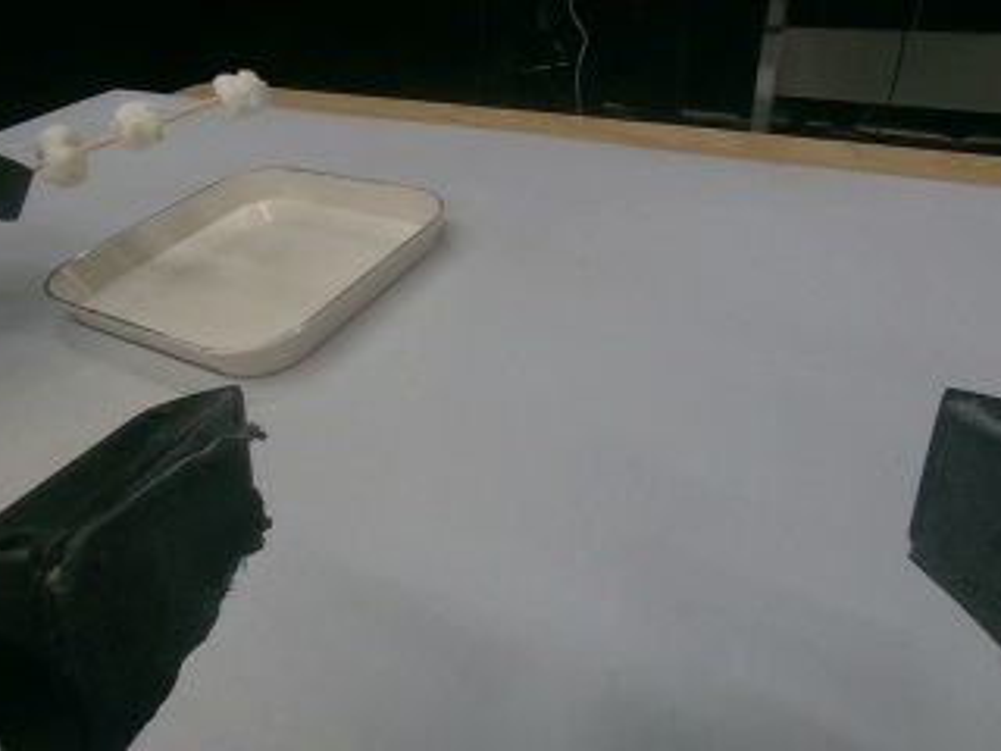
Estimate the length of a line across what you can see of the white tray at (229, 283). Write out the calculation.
Actual size ~ 15.6 cm
Edges: (129, 339), (417, 188)
Size in pixels = sqrt((417 - 129)**2 + (339 - 188)**2) = 325 px
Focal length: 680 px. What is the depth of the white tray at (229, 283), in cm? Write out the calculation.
Distance from the camera = focal length * actual size / size in pixels = 680 * 15.6 / 325 = 32.6 cm
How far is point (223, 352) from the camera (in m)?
0.259
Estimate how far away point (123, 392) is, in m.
0.272
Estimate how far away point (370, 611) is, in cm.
18.7
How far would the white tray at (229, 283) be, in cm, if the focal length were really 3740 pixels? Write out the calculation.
Distance from the camera = focal length * actual size / size in pixels = 3740 * 15.6 / 325 = 179.5 cm
